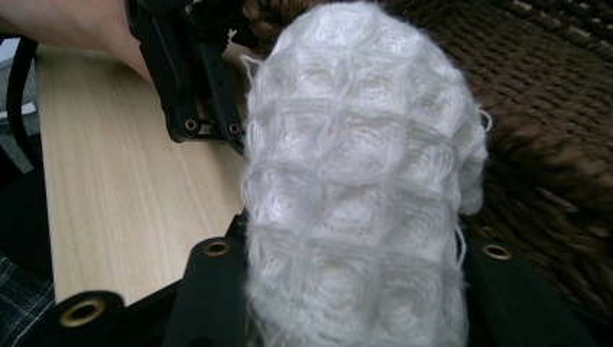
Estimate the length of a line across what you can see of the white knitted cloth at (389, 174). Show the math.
Physical size ≈ 5.9 cm
Edge pixels: (245, 174), (480, 174)
Size in the image = 480 - 245 = 235 px
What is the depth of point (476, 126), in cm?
7.5
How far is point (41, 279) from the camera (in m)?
0.21
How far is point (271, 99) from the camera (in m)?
0.07
